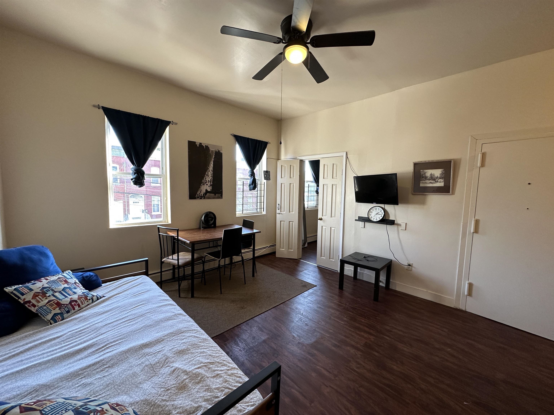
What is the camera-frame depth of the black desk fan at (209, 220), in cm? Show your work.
Edge pixels: (208, 211), (208, 228)
Physical size across the view ≈ 30.5 cm
Size in the image = 228 - 211 = 17 px
Focal length ≈ 210 px
Depth = focal length × physical size / size in the image = 210 × 30.5 / 17 = 376.8 cm
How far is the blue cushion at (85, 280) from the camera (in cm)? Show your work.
Edge pixels: (73, 273), (101, 285)
Physical size across the view ≈ 28.5 cm
Size in the image = √((101 - 73)² + (285 - 273)²) = 30 px
Depth = focal length × physical size / size in the image = 210 × 28.5 / 30 = 199.5 cm
